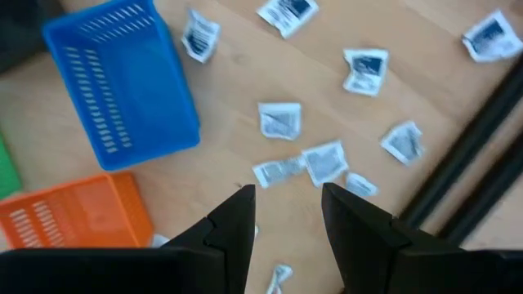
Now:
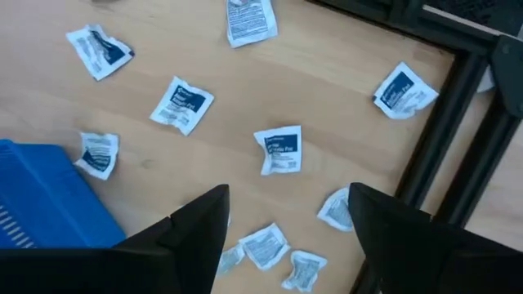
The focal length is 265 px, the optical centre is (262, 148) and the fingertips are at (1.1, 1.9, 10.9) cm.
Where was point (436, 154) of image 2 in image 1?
[505, 108]
